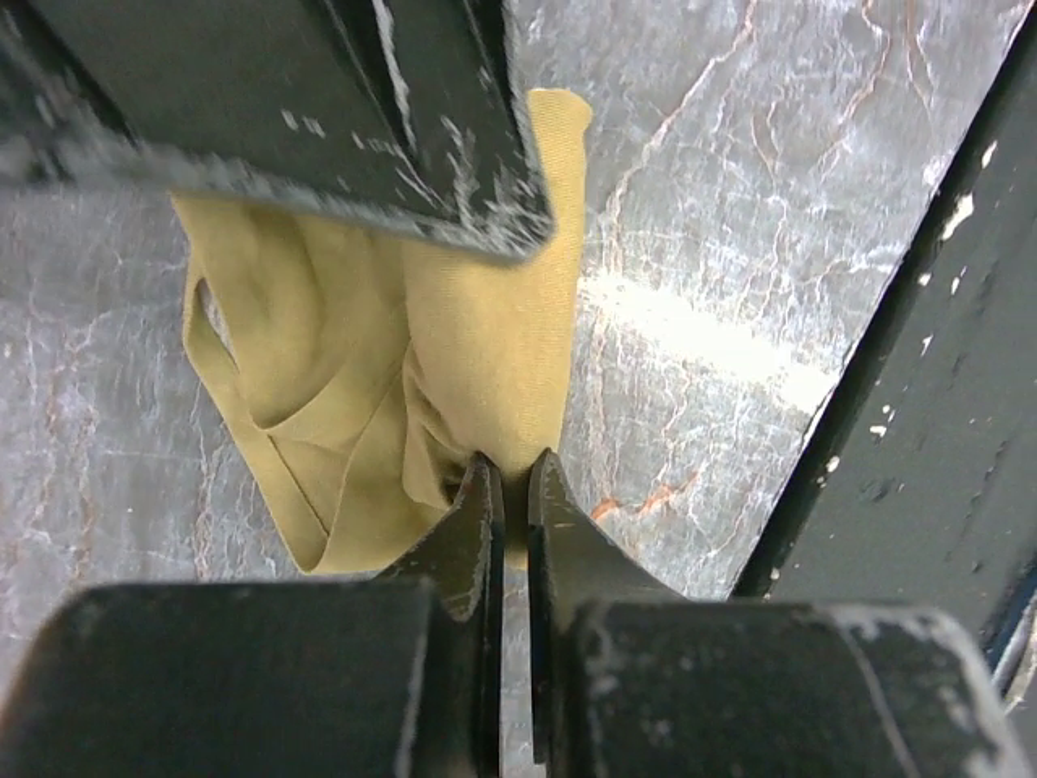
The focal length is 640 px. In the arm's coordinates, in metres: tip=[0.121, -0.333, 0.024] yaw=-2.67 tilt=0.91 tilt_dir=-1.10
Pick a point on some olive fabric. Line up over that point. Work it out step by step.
Olive fabric: at (373, 357)
Spot straight below the gripper: (521, 466)
Error right in the picture: about -0.036 m
Error up in the picture: about 0.028 m
Picture right, in the arm's axes = (cos(yaw), sin(yaw)) = (cos(-2.67), sin(-2.67)) = (-0.891, -0.454)
Picture up, in the arm's axes = (-sin(yaw), cos(yaw)) = (0.454, -0.891)
Move = error right * picture right + error up * picture up = -0.036 * (-0.891, -0.454) + 0.028 * (0.454, -0.891) = (0.045, -0.009) m
Target = tip + move = (0.121, -0.333) + (0.045, -0.009) = (0.166, -0.342) m
Distance to move = sqrt(0.045^2 + (-0.009)^2) = 0.046 m
Lined up before moving (within 0.02 m)? 0.046 >= 0.02, so no
